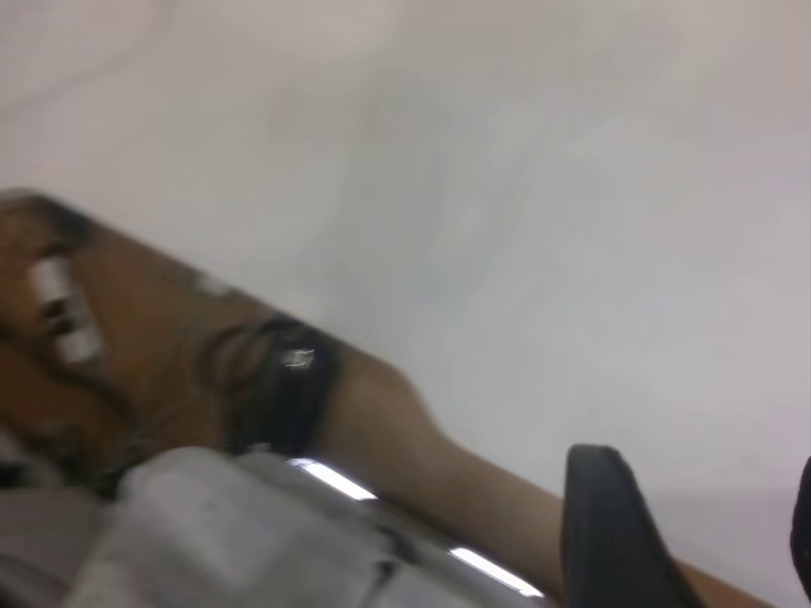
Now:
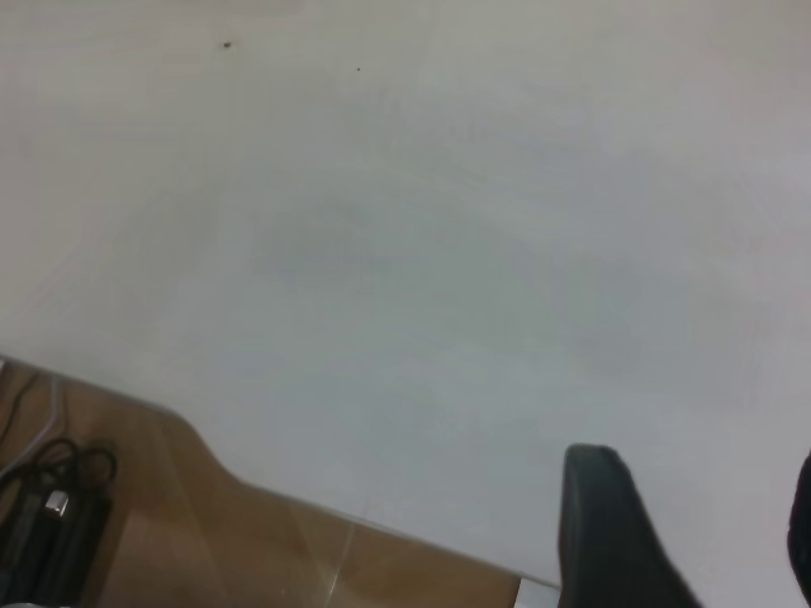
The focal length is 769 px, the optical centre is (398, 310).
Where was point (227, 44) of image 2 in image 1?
out of view
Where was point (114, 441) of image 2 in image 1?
hidden
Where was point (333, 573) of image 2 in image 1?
hidden
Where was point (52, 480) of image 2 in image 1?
[292, 338]
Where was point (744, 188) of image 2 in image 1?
out of view
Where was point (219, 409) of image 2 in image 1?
[440, 371]
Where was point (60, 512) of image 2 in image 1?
[299, 367]
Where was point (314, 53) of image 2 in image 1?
out of view
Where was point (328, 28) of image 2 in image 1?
out of view
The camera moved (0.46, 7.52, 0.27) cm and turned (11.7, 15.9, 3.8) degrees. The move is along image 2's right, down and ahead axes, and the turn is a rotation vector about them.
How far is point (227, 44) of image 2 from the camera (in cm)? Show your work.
Same point in image 1: out of view, so can't triangulate
Depth: about 51.9 cm
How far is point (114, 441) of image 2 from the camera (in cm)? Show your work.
Same point in image 1: hidden, so can't triangulate
Depth: about 128.7 cm
